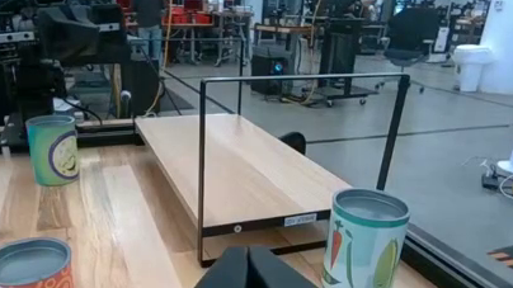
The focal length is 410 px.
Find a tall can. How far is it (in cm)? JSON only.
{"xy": [51, 128], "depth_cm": 54.4}
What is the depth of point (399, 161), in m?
3.218
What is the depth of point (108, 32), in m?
0.582
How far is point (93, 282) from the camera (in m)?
0.379
